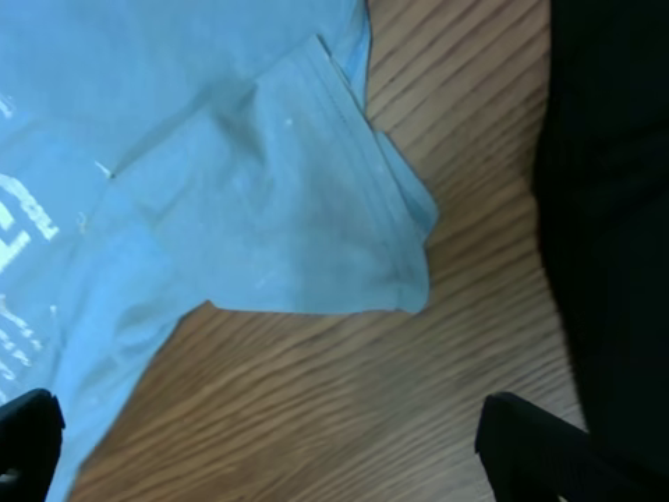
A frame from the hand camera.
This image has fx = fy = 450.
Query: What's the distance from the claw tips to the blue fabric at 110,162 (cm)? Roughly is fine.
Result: 23 cm
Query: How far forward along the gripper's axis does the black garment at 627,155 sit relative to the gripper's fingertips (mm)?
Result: 128 mm
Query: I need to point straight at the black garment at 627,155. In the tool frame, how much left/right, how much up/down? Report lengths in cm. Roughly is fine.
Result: 16 cm to the right, 3 cm up
